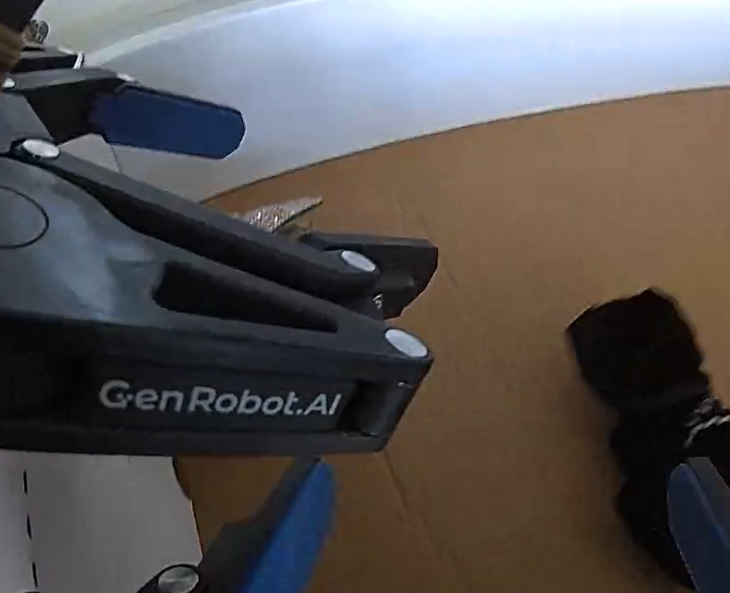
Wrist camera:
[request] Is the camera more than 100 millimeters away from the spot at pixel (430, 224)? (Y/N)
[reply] Y
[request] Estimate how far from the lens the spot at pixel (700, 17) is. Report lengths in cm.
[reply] 24.7
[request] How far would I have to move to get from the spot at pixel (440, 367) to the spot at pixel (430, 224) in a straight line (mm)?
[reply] 72
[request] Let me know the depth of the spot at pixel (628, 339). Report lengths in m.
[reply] 0.188
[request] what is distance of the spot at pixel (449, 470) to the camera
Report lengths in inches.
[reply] 7.4
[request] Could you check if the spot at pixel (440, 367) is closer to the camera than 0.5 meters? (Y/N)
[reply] Y
